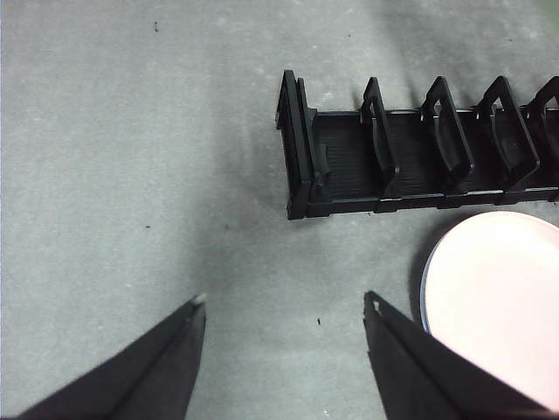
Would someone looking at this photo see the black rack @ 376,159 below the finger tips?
no
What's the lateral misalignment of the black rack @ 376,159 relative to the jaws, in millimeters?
91 millimeters to the right
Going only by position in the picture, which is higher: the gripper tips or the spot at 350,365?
the gripper tips
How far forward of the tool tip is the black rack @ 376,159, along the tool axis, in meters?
0.292 meters
